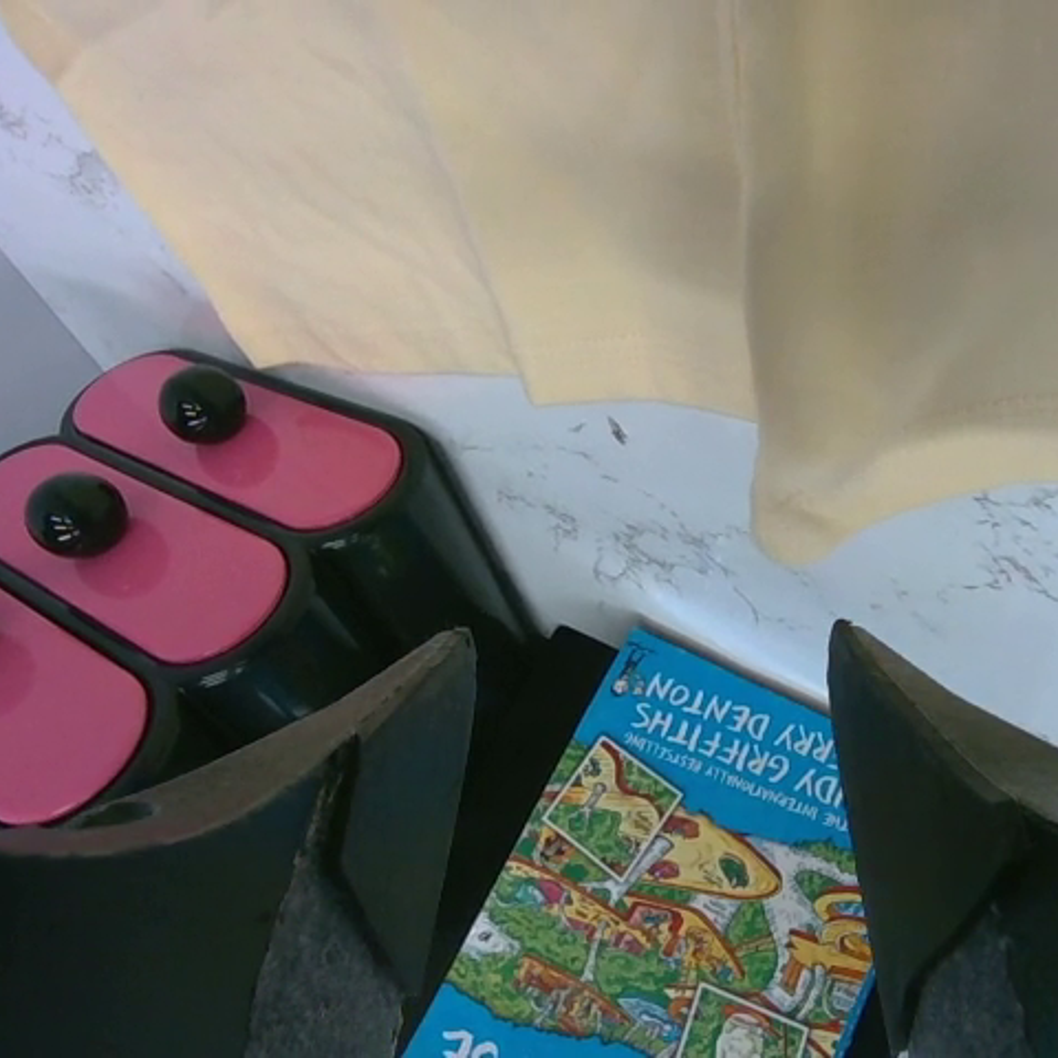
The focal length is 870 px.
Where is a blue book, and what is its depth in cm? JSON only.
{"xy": [691, 882], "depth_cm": 30.5}
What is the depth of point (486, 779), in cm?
38.0
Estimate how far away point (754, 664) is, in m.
0.323
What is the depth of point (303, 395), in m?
0.346
